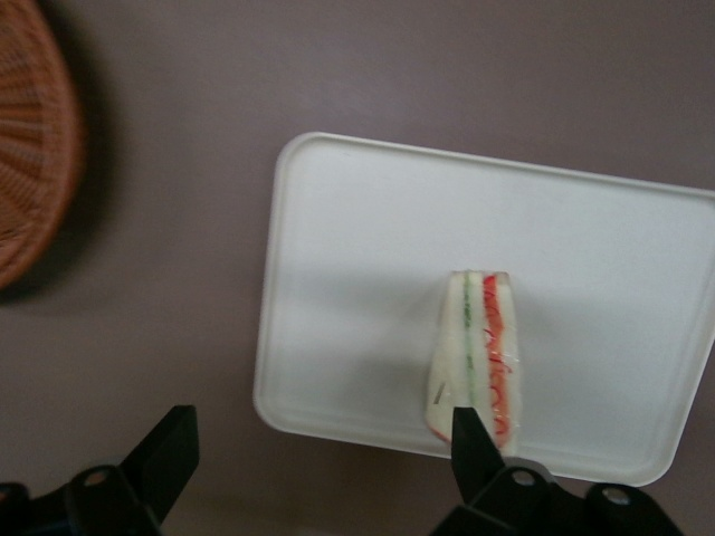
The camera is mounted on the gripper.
Between pixel column 238, row 506 and pixel column 499, row 172, the more distant from the lens is pixel column 238, row 506.
In this image, the depth of pixel column 312, row 98 is roughly 14 in.
The distance between the lens and pixel column 398, row 67 is 13 in.
